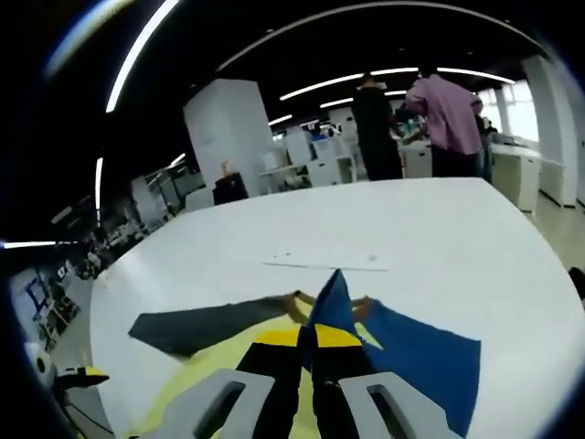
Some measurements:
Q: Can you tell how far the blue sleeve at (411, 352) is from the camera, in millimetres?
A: 175 millimetres.
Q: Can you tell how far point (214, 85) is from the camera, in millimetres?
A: 2080 millimetres.
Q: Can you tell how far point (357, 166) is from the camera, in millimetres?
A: 2023 millimetres.
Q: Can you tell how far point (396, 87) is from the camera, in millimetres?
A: 3996 millimetres.
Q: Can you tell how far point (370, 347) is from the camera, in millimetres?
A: 204 millimetres.
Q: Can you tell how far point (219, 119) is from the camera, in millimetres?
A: 2350 millimetres.
